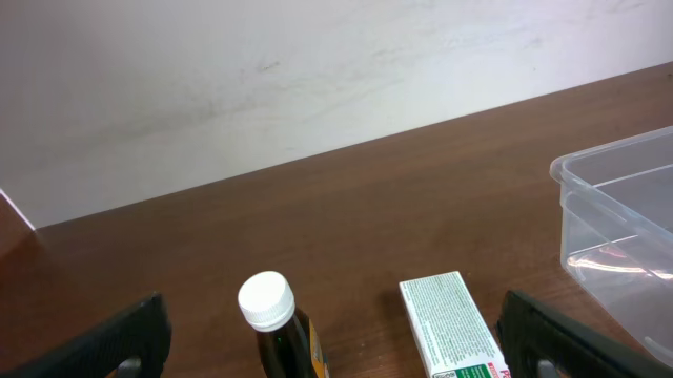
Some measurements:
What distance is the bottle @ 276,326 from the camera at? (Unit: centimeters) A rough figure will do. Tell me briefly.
Relative to the camera, the bottle @ 276,326 sits at a depth of 17 cm.
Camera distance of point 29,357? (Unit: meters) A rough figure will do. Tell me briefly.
Point 29,357 lies at roughly 0.36 m from the camera.
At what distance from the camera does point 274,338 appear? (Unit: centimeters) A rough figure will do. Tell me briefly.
The z-distance from the camera to point 274,338 is 18 cm.
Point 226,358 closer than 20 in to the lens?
Yep.
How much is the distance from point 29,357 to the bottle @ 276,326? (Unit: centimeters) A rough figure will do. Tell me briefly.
Point 29,357 and the bottle @ 276,326 are 37 cm apart.
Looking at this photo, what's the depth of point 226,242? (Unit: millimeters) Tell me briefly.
The camera is separated from point 226,242 by 464 mm.
